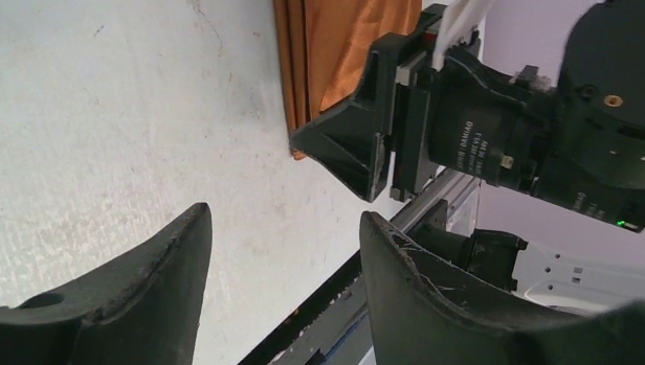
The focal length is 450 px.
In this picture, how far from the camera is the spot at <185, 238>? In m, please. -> I'd say 0.109 meters.
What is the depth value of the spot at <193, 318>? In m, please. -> The depth is 0.118 meters.
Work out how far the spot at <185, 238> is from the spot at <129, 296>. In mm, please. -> ~34 millimeters
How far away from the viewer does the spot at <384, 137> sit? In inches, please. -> Its depth is about 10.0 inches.
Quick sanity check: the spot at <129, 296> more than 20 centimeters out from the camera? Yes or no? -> no
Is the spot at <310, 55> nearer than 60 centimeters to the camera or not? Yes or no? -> yes
